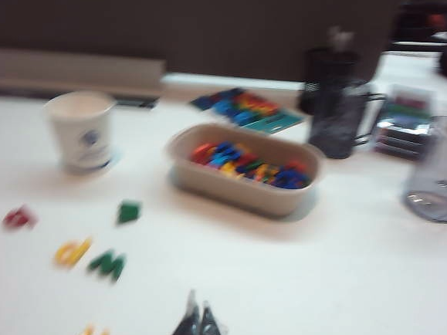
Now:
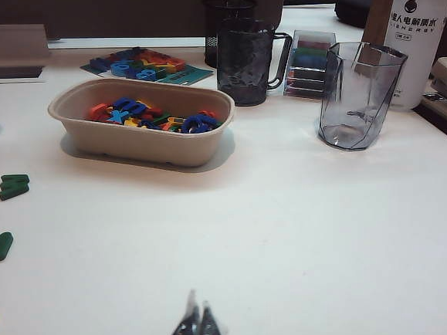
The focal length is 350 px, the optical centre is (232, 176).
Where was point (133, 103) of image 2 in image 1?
[232, 148]
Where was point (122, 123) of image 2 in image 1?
[221, 166]
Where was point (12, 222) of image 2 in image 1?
[126, 246]
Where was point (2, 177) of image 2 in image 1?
[121, 202]
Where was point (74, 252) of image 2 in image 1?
[172, 281]
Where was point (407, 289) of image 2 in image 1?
out of view
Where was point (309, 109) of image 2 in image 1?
[397, 169]
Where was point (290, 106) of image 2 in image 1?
[378, 163]
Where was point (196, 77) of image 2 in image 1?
[289, 122]
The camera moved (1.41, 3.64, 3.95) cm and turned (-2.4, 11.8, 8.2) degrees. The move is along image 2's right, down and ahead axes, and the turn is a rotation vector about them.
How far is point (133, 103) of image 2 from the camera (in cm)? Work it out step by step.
Same point in image 1: (232, 148)
Lens distortion: small
Without the rotation = (232, 148) rotated by (2.4, -11.8, -8.2) degrees = (154, 138)
Parallax in y = 138 - 103 = 35 px
Pixels from centre = 138 - 176 = -38 px
Depth = (focal length * move down - pixels from centre * move ahead) / parallax = (350 * 3.64 - (-38) * 3.95) / 35 = (1274 - (-150.1)) / 35 = 1424.1 / 35 = 40.7 cm
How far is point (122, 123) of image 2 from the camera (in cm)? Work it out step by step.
Same point in image 1: (221, 166)
Lens distortion: small
Without the rotation = (221, 166) rotated by (2.4, -11.8, -8.2) degrees = (145, 158)
Parallax in y = 158 - 123 = 35 px
Pixels from centre = 158 - 176 = -18 px
Depth = (focal length * move down - pixels from centre * move ahead) / parallax = (350 * 3.64 - (-18) * 3.95) / 35 = (1274 - (-71.1)) / 35 = 1345.1 / 35 = 38.4 cm
